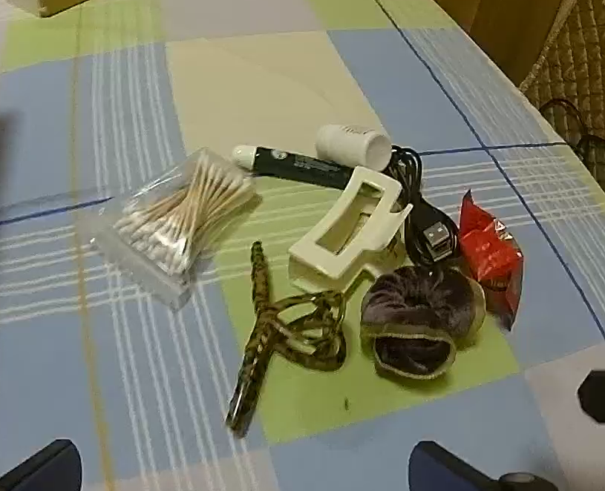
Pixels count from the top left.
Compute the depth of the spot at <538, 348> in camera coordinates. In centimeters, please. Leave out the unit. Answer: 30.0
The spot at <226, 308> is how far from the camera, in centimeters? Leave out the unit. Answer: 29.2
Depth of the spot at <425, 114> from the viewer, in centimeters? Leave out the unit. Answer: 42.3
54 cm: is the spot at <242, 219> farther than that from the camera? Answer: no
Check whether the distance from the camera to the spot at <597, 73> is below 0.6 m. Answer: no
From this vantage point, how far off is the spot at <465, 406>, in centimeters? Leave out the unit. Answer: 27.2
